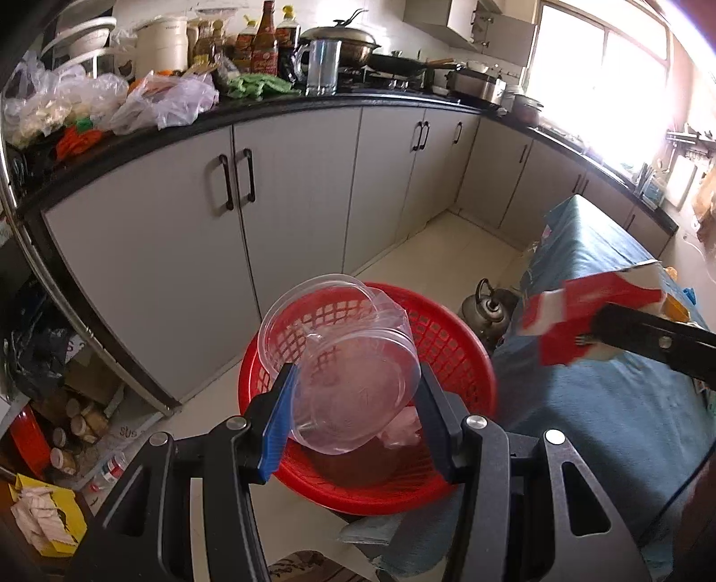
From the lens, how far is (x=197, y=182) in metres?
0.427

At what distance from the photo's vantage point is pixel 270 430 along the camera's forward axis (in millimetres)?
75

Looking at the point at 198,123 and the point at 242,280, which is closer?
the point at 198,123

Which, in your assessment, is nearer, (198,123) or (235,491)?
(235,491)

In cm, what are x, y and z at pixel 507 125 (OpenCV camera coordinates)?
(89.6, -102.4, 121.3)

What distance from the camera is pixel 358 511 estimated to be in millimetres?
132

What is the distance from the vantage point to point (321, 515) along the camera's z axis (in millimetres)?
583

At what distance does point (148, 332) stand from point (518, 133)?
1.901 m

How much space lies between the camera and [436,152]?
3.674 ft

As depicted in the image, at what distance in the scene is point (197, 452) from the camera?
62 millimetres

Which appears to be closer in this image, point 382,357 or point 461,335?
point 382,357

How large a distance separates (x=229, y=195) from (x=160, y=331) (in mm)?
356

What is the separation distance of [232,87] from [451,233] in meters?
1.442

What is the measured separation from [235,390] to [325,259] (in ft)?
1.767

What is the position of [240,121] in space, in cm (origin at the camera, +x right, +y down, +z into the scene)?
(-22.3, -33.9, 41.4)

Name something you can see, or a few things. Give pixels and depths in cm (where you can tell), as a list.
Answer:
- clear plastic container (345, 358)
- counter (313, 100): 50.5 cm
- red basket (452, 340): 25.3 cm
- blue-clothed table (627, 403)

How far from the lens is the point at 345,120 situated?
0.618m

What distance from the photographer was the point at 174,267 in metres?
0.487
